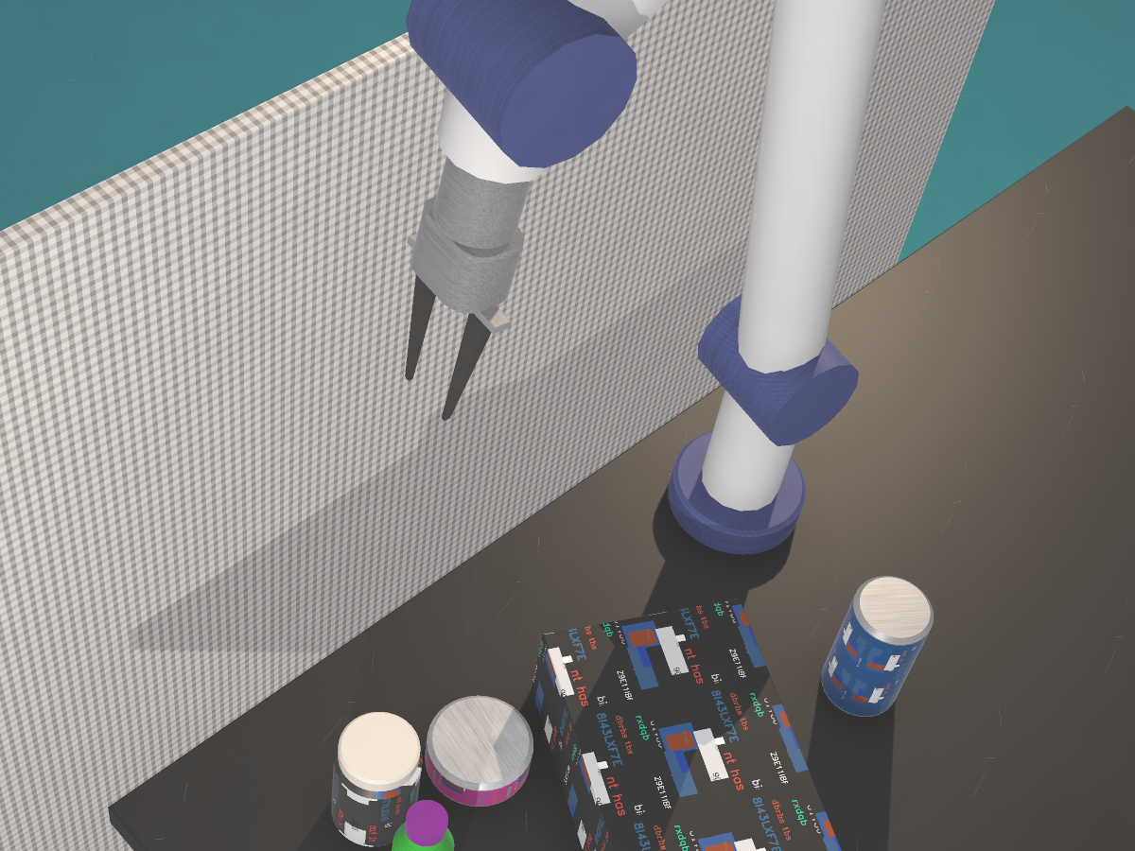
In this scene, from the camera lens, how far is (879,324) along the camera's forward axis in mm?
1865

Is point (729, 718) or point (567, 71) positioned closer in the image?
point (567, 71)

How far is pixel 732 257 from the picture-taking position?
7.054ft

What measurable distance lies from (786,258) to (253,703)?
0.906 meters

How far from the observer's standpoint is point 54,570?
1565mm

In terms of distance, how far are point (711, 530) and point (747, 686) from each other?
0.660ft

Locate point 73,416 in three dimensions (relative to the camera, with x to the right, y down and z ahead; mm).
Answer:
(-383, -7, 1444)

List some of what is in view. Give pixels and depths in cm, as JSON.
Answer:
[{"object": "jar", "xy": [375, 777], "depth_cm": 136.8}]

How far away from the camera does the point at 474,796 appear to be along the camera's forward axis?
57.53 inches

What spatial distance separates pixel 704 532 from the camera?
165.1 cm

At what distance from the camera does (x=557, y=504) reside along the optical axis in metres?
1.675

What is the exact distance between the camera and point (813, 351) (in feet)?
4.893

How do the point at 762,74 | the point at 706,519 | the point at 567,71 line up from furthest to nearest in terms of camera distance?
the point at 762,74, the point at 706,519, the point at 567,71

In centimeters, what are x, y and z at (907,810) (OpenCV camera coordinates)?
(27.8, 31.5, 152.4)

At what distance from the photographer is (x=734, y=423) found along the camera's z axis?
1.577 meters

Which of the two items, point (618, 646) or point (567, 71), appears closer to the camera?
point (567, 71)

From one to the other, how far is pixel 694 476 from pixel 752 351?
0.207 metres

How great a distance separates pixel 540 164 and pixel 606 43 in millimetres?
83
